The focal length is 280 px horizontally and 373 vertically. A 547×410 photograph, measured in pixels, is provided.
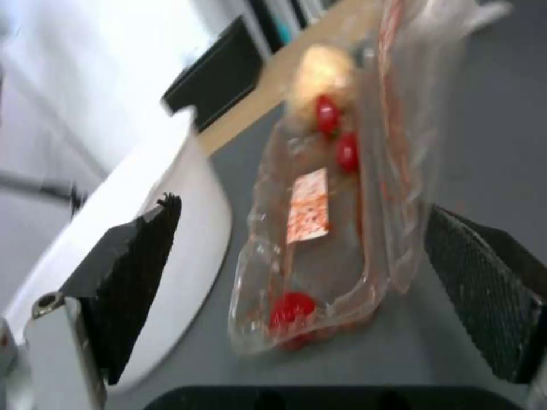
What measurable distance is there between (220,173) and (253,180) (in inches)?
3.74

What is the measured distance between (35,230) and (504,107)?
4.234 ft

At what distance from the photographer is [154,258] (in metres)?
0.101

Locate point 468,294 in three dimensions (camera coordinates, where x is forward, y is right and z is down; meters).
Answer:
(0.088, 0.062, 0.021)

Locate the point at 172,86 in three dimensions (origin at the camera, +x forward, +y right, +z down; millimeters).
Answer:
(570, -214, -184)

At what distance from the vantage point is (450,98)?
19.2 centimetres

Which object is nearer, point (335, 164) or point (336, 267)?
point (336, 267)

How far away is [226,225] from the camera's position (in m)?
0.276

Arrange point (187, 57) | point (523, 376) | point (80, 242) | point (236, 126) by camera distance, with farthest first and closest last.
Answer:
1. point (187, 57)
2. point (236, 126)
3. point (80, 242)
4. point (523, 376)

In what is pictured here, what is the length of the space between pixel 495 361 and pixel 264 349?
124mm

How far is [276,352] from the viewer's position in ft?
0.573

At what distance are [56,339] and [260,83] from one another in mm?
523

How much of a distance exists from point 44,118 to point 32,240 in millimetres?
424

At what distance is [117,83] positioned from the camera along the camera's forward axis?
0.711 meters

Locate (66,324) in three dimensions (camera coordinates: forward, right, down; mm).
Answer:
(65, -50, 21)

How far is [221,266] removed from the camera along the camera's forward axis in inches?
10.43

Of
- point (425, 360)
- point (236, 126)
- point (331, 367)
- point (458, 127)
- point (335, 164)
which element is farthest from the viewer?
point (236, 126)

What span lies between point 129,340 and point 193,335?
161mm

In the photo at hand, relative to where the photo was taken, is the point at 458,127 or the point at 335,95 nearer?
the point at 458,127

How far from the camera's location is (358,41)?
13.97 inches

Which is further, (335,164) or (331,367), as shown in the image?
(335,164)

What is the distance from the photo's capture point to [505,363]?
74 mm

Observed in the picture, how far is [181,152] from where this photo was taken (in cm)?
22.5
